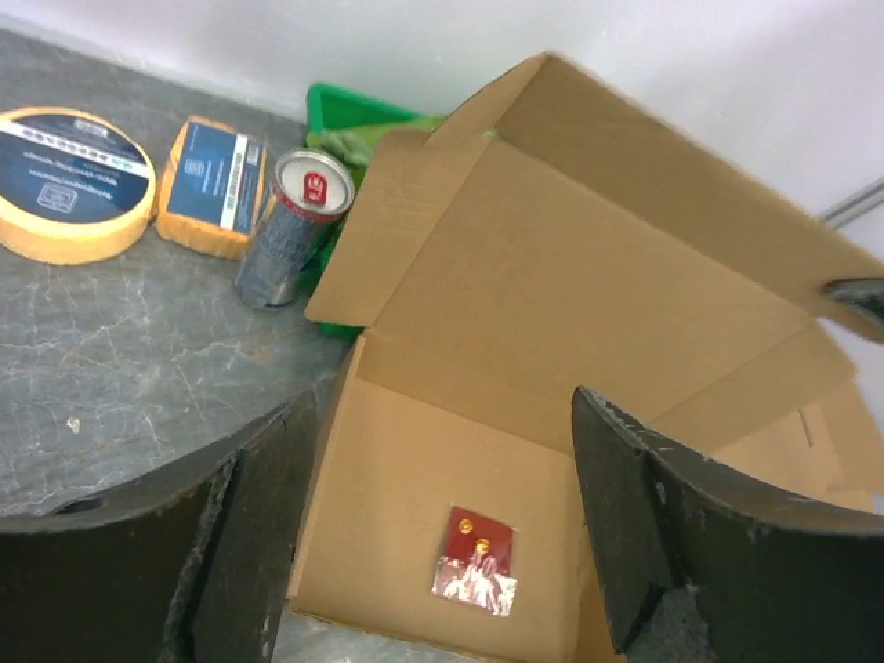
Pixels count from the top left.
The range from the camera to the can is 344 mm.
Centering the tool tip on the small red packet calls for a sideways translation of 22 mm to the right.
The Euclidean distance from the gripper fingertips to the paper box near 544,254 is 210 mm.
Horizontally, the can is offset from the gripper to the left.
Projected onto the approach axis, the distance from the fingertips to the small red packet comes to 54 mm.
